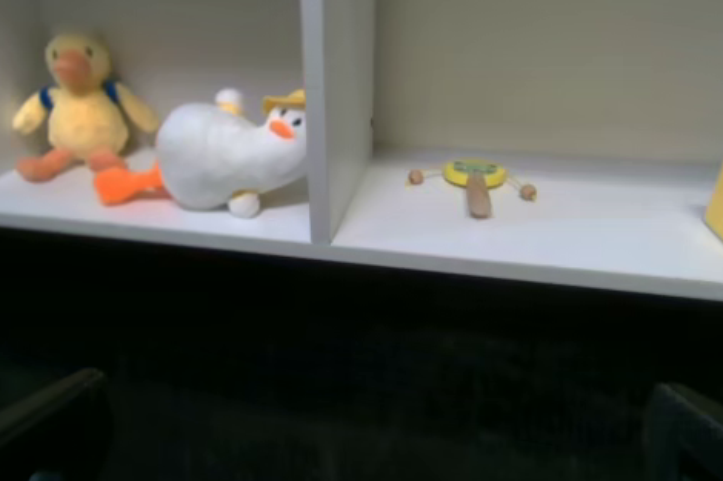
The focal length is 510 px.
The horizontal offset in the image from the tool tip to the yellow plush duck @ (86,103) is 240 mm left.
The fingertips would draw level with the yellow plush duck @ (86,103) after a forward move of 361 mm.
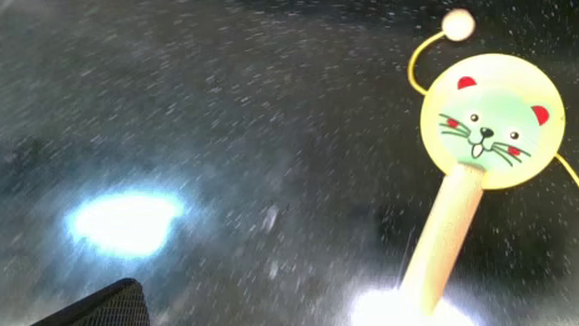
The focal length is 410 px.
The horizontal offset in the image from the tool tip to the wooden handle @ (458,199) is 41 mm right.
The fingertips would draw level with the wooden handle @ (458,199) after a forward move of 50 mm.
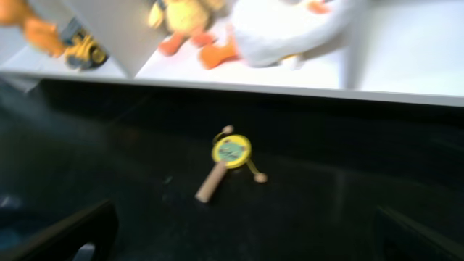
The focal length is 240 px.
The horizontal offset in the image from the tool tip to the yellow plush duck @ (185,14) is 73 mm left.
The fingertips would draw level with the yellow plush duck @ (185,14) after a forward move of 318 mm.
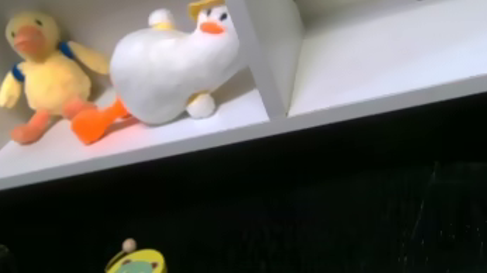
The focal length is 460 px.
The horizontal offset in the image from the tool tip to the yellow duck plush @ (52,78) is 191 mm left.
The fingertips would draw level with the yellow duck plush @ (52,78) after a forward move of 346 mm.
